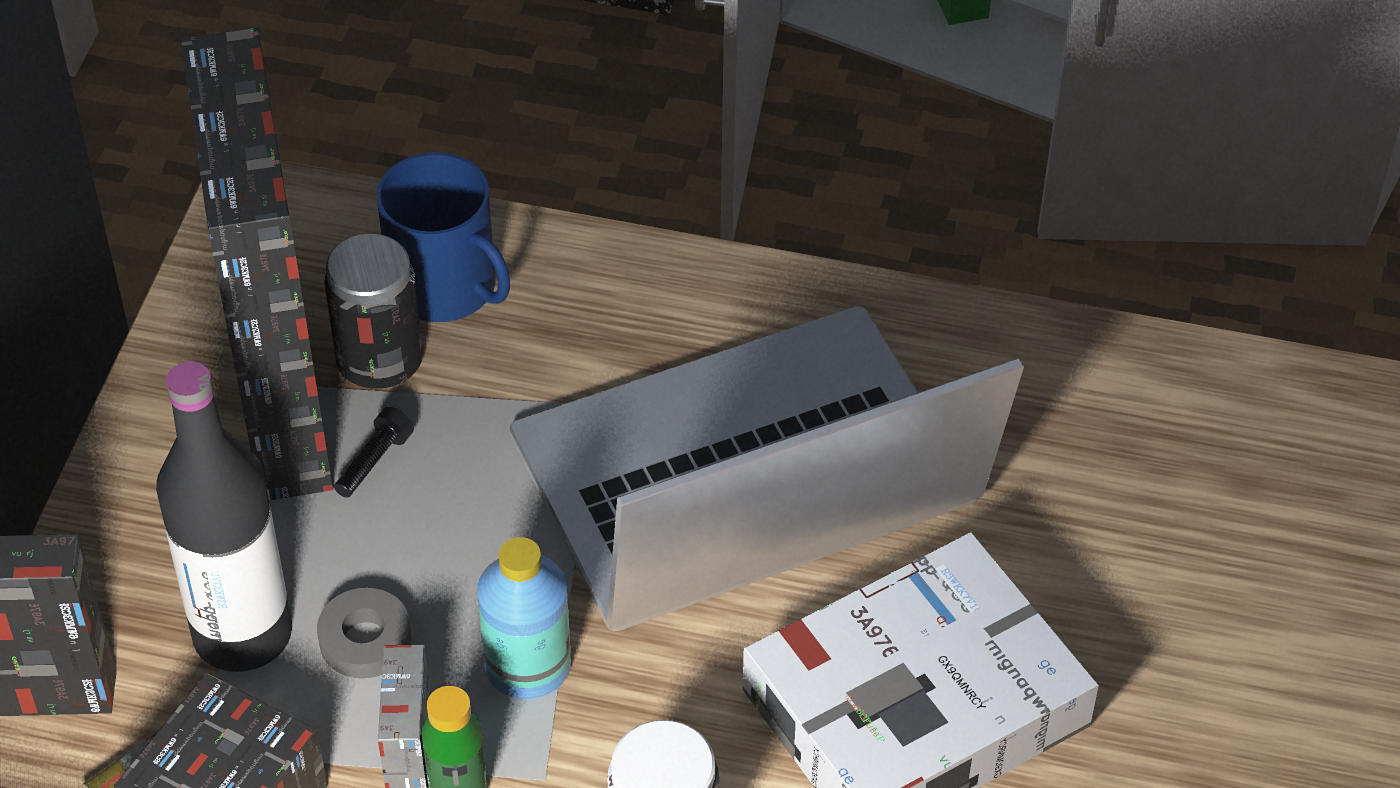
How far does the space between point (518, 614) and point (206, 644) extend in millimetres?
250

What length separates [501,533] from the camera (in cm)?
219.2

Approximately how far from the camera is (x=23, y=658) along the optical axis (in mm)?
2026

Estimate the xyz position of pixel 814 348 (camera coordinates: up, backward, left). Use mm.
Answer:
(37, -2297, -94)

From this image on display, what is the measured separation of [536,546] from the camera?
6.602 ft

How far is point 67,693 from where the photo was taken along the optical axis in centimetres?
206.3

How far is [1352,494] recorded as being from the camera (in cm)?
222.2

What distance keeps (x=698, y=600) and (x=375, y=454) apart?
28.6 centimetres

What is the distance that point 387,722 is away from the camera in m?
1.997

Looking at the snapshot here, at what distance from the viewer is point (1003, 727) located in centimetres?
201.6

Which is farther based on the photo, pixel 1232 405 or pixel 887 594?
pixel 1232 405

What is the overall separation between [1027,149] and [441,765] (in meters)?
1.570

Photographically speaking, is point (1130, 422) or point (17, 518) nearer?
point (1130, 422)

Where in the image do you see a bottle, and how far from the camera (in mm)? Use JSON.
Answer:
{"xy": [524, 621], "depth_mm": 2020}

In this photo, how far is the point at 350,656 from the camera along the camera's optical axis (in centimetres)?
209.6

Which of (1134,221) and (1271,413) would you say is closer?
(1271,413)

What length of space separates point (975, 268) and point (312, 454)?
1.224 meters

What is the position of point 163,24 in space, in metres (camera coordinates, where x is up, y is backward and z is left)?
(0.456, -3.463, 0.661)
